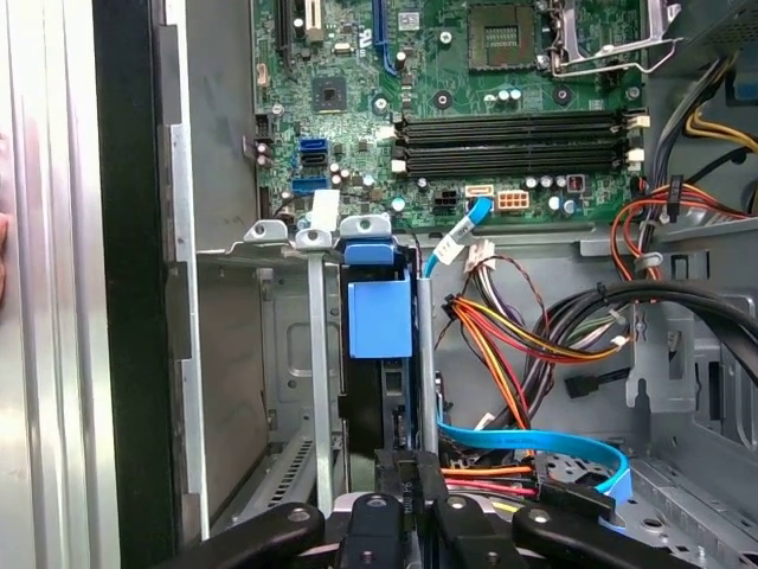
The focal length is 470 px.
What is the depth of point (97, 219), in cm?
32.6
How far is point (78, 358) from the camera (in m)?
0.33
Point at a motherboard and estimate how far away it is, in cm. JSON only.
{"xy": [417, 107], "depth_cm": 29.8}
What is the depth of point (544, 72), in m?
0.29
